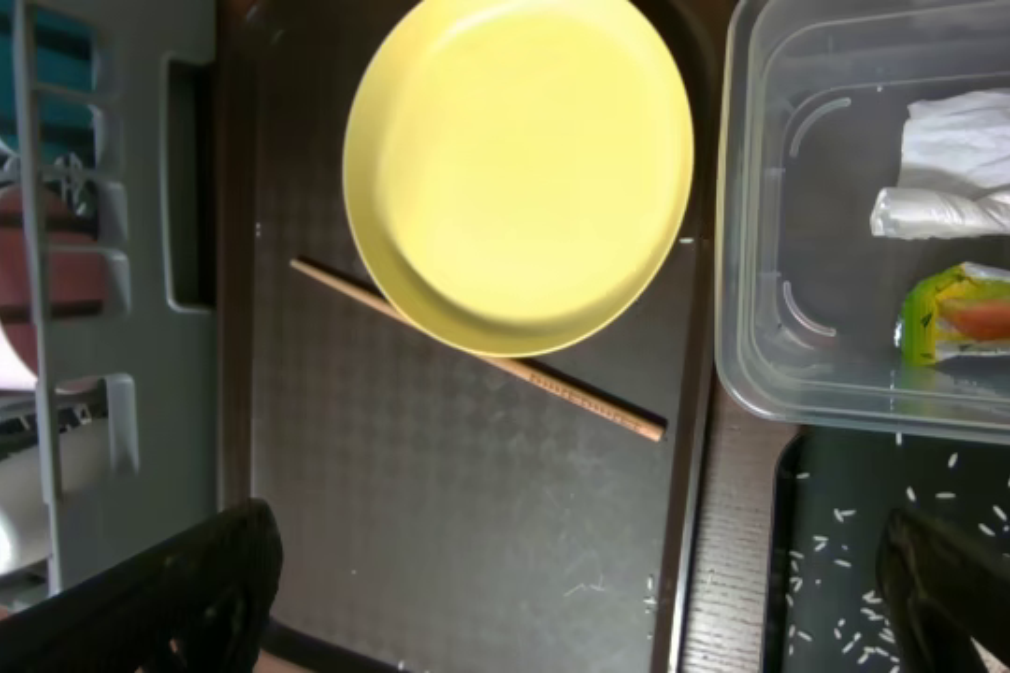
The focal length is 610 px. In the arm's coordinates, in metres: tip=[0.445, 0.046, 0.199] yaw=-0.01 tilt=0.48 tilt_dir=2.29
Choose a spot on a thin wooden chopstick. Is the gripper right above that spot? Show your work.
Thin wooden chopstick: pixel (562, 389)
Spot straight below the gripper: (714, 376)
Offset right in the picture ~ -0.077 m
Offset up in the picture ~ -0.011 m
Picture right, in the arm's axes = (cos(yaw), sin(yaw)) = (cos(-0.01), sin(-0.01)) = (1.000, -0.010)
Picture up, in the arm's axes = (-sin(yaw), cos(yaw)) = (0.010, 1.000)
Move = offset right * picture right + offset up * picture up = -0.077 * (1.000, -0.010) + (-0.011) * (0.010, 1.000) = (-0.077, -0.010) m
Goal = tip + move = (0.445, 0.046) + (-0.077, -0.010) = (0.368, 0.036) m
Distance to move = sqrt((-0.077)**2 + (-0.010)**2) = 0.078 m
Lined up (within 0.02 m)? 0.078 >= 0.02, so no
